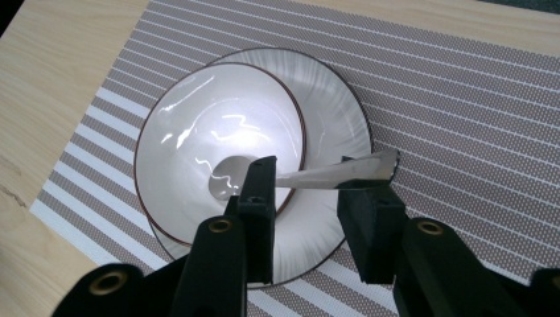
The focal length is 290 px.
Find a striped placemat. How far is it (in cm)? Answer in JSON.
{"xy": [460, 95], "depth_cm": 21.1}
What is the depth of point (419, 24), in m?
0.23
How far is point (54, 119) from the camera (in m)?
0.32
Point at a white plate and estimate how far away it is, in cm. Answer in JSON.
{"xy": [309, 235], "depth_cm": 20.5}
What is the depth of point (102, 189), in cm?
28.2
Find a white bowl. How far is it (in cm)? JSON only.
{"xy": [226, 115], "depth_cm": 20.9}
